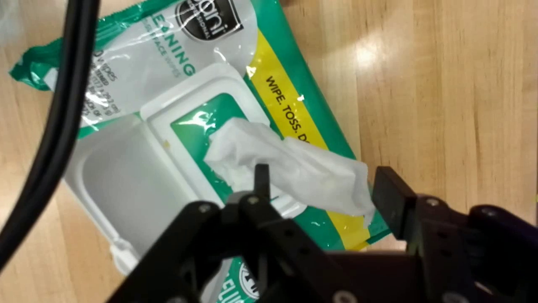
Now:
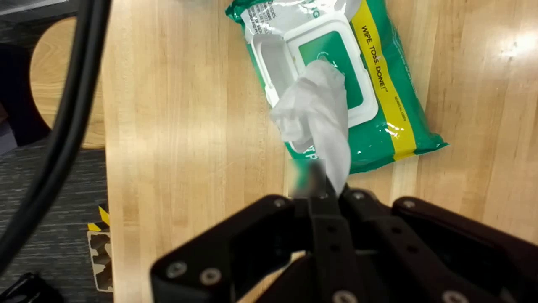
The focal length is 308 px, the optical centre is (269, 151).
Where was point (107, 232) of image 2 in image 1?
out of view
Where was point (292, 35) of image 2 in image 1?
[155, 108]
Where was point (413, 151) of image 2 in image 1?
[366, 241]
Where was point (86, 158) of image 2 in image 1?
out of view
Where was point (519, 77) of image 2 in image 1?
[453, 116]
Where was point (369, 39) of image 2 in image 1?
[280, 97]
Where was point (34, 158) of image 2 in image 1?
out of view
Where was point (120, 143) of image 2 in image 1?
out of view
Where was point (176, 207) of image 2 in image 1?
out of view
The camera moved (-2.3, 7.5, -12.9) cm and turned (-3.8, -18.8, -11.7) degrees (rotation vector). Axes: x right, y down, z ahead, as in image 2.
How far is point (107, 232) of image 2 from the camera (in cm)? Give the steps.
In image 1: out of view, so can't triangulate
Depth by eye ≈ 165.4 cm
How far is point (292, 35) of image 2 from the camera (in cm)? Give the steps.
In image 1: (155, 108)
Lens distortion: small
With the camera's turn undone = (155, 108) rotated by (3.8, 18.8, 11.7) degrees = (272, 79)
Shift in y = 79 − 35 = 44 px
Pixels from centre = 79 − 151 = -72 px
Depth = (focal length × move down − pixels from centre × move ahead) ÷ shift = (308 × 7.5 − (-72) × (-12.9)) ÷ 44 = (2310 − 928.8) ÷ 44 = 1381.2 ÷ 44 = 31.4 cm
